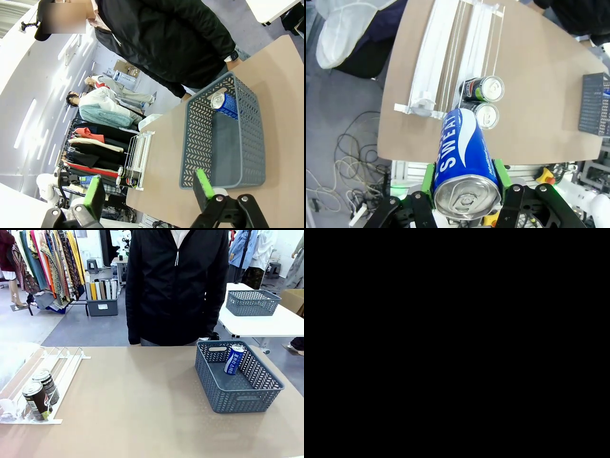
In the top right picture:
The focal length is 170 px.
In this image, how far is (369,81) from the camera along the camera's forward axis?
3.922 ft

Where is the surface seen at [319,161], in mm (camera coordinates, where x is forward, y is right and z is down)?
(1076, -1208, 326)

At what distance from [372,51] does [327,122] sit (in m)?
0.772

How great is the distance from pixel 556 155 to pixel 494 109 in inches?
19.51

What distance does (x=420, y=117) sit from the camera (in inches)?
17.47

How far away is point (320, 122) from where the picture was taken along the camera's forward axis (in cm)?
106.4

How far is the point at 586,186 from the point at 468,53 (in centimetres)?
290.2

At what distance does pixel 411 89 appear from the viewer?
42.1cm

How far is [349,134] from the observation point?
3.837 feet

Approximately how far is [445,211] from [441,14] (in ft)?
1.582

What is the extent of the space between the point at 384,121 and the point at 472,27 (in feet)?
1.182

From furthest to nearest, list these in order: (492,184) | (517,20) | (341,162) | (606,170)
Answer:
(606,170) → (341,162) → (517,20) → (492,184)

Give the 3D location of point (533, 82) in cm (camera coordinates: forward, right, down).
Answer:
(56.1, 25.4, -14.5)

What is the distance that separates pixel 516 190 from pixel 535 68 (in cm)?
56.4

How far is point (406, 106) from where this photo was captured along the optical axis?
424 millimetres

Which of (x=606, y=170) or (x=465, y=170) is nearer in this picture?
(x=465, y=170)

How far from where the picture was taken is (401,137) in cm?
43.4

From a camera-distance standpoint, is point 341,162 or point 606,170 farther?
point 606,170

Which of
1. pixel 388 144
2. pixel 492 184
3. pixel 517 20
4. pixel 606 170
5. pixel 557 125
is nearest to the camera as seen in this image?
pixel 492 184

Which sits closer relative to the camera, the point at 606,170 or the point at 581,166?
the point at 606,170

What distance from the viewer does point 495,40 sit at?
1.605ft

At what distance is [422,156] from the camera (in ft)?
1.512

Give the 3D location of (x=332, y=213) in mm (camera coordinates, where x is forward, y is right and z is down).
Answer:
(1128, -1210, 849)
